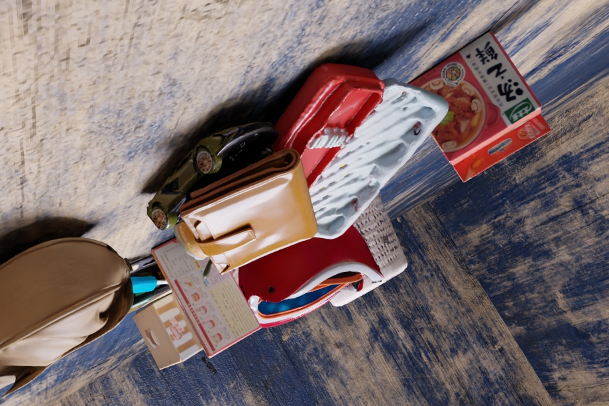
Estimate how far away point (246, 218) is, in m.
0.515
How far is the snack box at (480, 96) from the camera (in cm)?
68.5
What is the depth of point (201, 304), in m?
0.772
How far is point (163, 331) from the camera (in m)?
0.876
